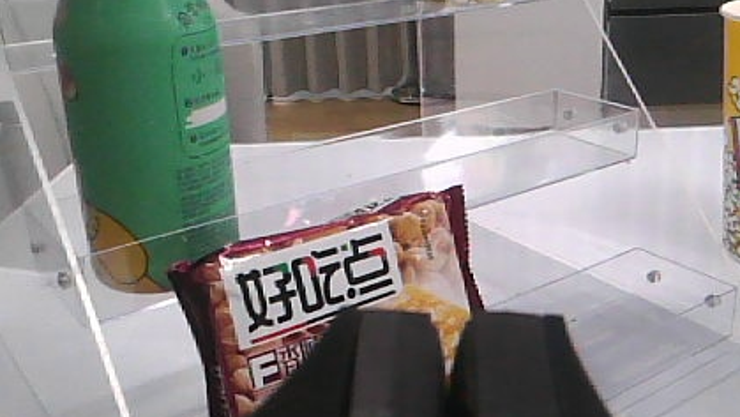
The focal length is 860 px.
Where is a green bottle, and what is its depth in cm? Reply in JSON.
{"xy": [138, 52], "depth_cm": 34.6}
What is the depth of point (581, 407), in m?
0.093
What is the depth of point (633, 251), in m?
0.649
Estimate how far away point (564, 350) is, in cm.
10.4
